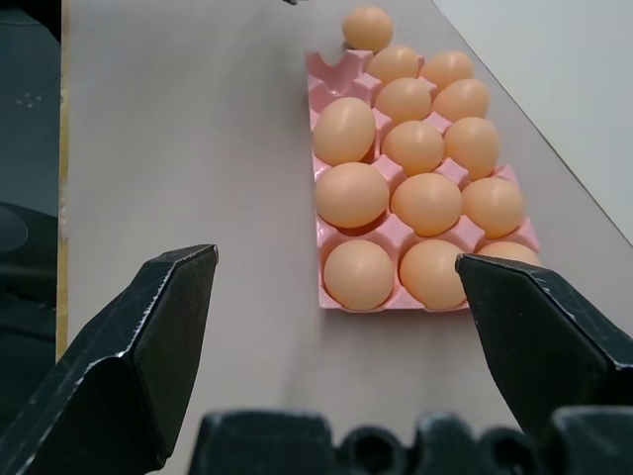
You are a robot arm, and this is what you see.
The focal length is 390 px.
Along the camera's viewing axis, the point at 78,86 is 12.9 in out.
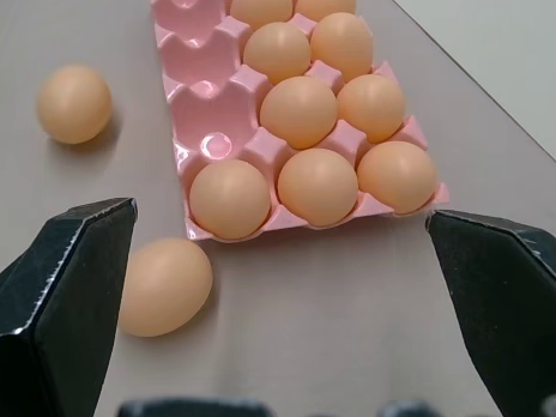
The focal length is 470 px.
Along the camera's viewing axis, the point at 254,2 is 11.6 in out.
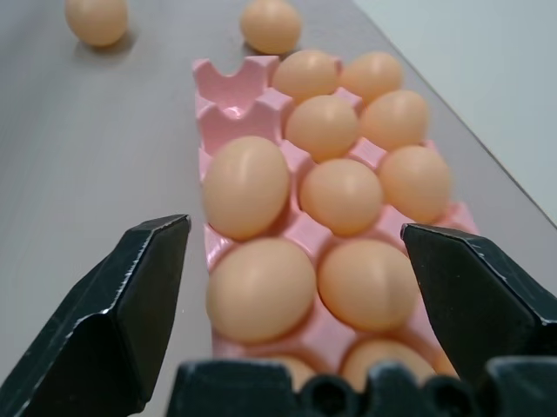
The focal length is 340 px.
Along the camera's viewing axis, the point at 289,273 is 5.3 in out.
